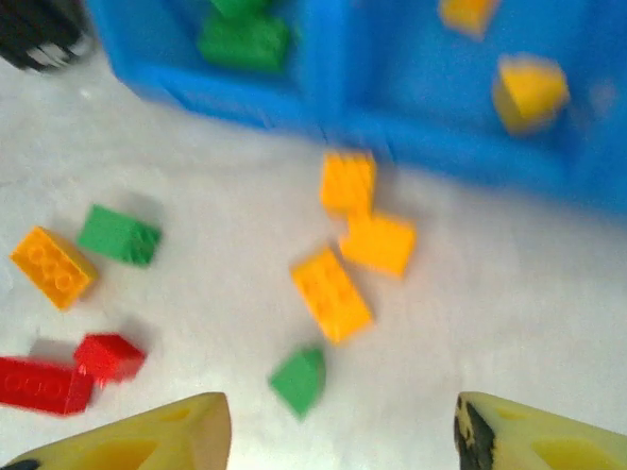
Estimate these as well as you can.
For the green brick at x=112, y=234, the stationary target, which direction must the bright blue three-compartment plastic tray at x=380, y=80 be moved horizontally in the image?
Left.
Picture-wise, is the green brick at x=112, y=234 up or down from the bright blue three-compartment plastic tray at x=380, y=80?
Down.
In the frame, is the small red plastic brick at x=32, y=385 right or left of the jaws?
Left.
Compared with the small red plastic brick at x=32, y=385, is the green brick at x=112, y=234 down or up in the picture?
Up.
